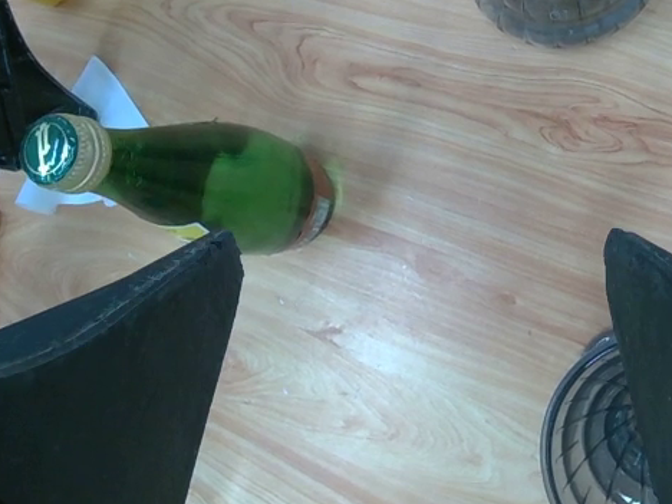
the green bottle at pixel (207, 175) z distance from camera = 27.0 centimeters
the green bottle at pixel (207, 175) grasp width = 4.6 centimeters
